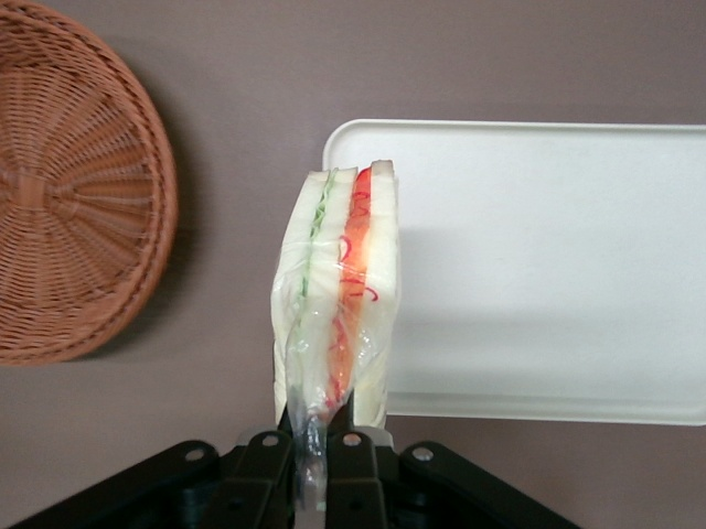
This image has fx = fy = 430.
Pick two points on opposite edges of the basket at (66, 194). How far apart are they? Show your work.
Real size ≈ 25.2 cm
Opposite edges: (88, 31), (88, 352)
Size in pixels = 352 - 31 = 321 px
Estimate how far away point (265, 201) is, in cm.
38.9
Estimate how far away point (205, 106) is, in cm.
38.1
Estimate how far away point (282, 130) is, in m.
0.381
